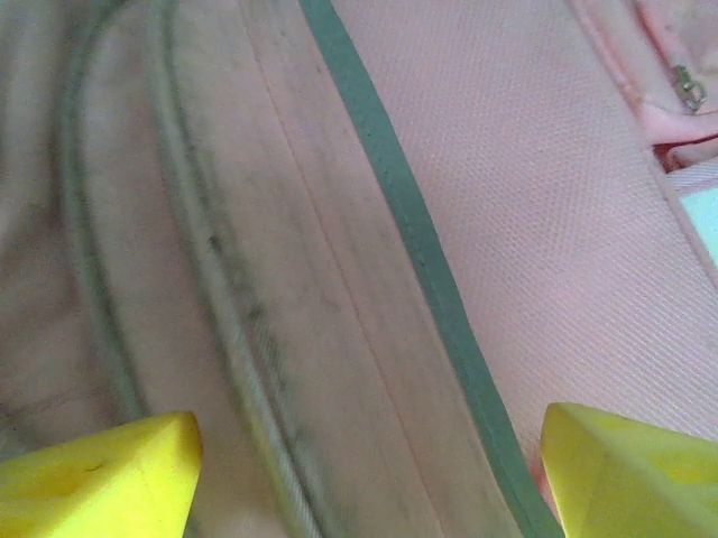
When you look at this picture and think about how far things are from the camera, which would you say is nearer, point (620, 18) or point (500, 277)? Reply in plain English. Weighing point (620, 18) against point (500, 277) for camera distance, the nearer is point (500, 277).
Tell me the distance from the viewpoint to point (425, 79). Reply in plain English. Relative to the camera, point (425, 79) sits at a depth of 5.5 inches.
How far back from the lens is point (587, 397)? Reply in plain English. The camera sees point (587, 397) at a depth of 4.9 inches.
Of point (623, 102) and point (570, 439), is the latter farther from the camera? Write 1 for yes and 0 for no. 0
Depth estimate for point (506, 226), please. Reply in plain English. Point (506, 226) appears at a camera distance of 5.2 inches.
